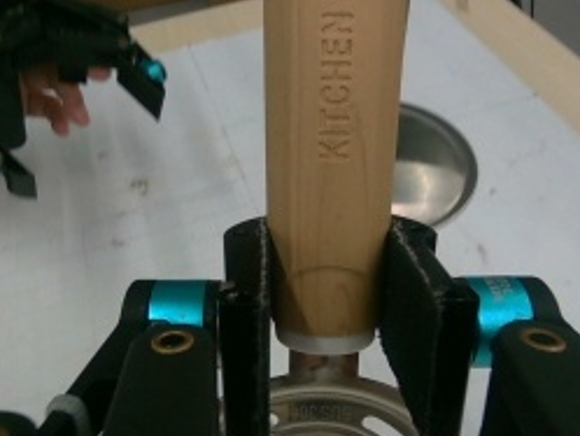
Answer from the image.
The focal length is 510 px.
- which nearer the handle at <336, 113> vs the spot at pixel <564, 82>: the handle at <336, 113>
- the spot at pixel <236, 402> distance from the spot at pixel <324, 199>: 4 centimeters
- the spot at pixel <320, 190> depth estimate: 9 centimeters
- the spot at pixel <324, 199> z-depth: 9 centimeters
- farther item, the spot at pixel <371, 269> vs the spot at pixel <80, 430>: the spot at pixel <371, 269>
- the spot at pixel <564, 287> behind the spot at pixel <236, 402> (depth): 24 centimeters
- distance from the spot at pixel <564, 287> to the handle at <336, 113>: 29 centimeters
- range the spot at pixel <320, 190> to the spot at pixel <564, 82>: 47 centimeters
